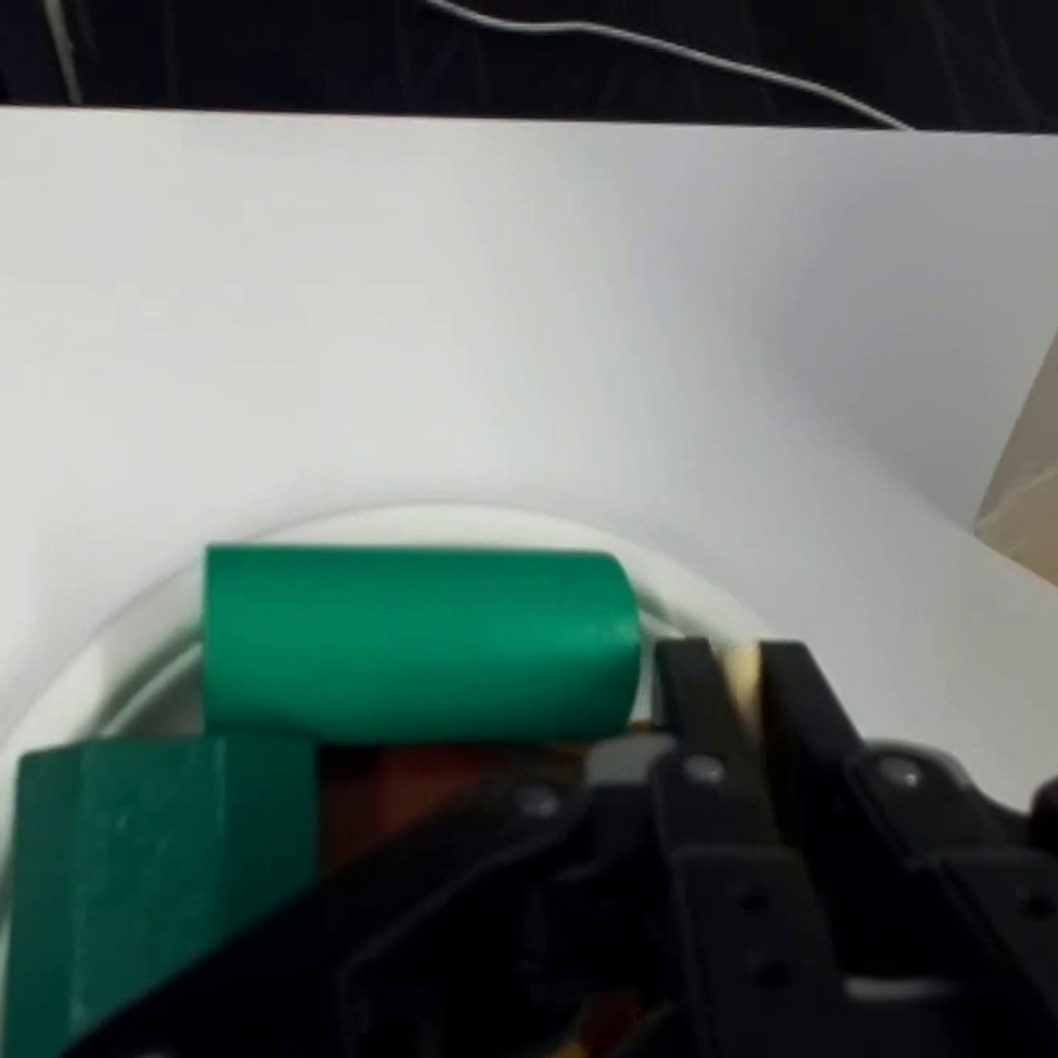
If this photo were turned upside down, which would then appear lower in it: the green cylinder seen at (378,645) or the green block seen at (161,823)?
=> The green cylinder
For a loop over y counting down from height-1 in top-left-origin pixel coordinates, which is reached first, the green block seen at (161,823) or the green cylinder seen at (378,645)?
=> The green block
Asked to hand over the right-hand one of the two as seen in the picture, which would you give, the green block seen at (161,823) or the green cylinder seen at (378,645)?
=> The green cylinder
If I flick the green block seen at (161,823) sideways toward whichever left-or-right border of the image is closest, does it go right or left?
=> Left
